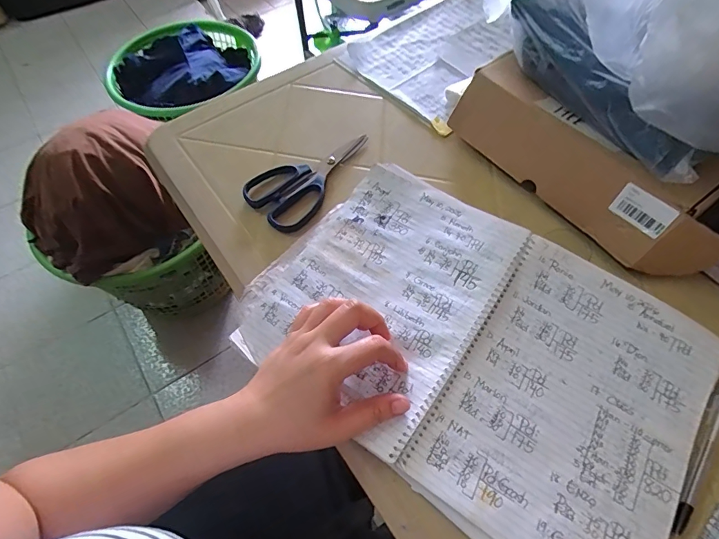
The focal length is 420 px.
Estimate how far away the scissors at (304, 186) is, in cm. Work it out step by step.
Edge pixels: (242, 189), (366, 143)
Real size across the line of sight ≈ 15.4 cm
Apparent size = √((366 − 242)² + (189 − 143)²) = 132 px
Distance from the camera = focal length × real size ÷ apparent size = 420 × 15.4 ÷ 132 = 49.0 cm
